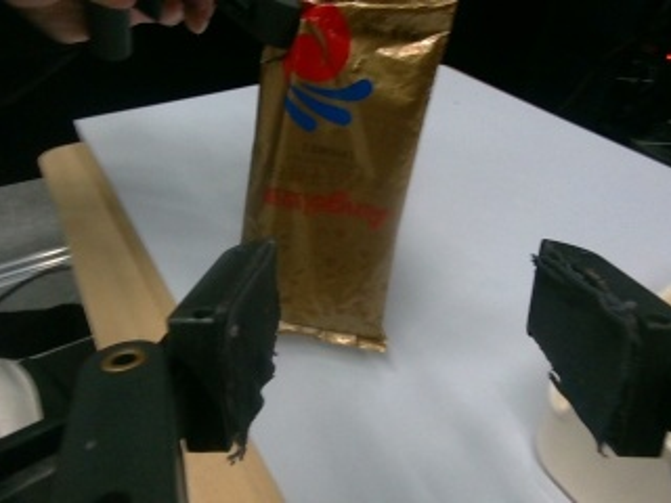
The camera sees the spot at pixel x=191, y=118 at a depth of 544 mm.
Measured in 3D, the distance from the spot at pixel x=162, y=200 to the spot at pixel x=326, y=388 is 245 mm.
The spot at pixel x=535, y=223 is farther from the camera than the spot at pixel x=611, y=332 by 323 mm.
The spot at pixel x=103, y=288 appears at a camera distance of 354 mm.
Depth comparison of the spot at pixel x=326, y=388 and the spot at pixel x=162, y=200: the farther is the spot at pixel x=162, y=200.
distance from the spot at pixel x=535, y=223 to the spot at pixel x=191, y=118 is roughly 398 mm
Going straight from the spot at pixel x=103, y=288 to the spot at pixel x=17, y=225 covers 1346 mm.
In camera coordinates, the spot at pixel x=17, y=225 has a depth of 1437 mm.
